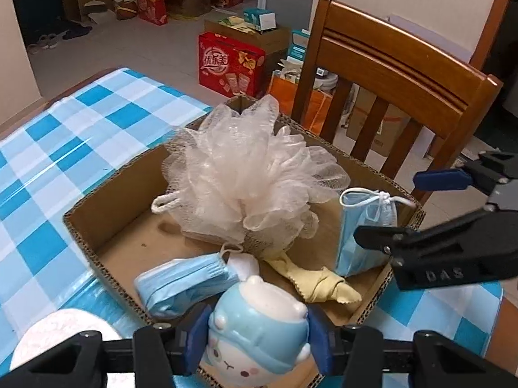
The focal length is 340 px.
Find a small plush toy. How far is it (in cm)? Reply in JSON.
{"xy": [256, 323], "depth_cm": 12.9}
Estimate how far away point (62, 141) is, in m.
0.44
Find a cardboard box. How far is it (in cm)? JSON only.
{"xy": [229, 64], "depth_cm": 163.8}
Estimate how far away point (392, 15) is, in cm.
127.0
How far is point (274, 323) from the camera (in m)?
0.13
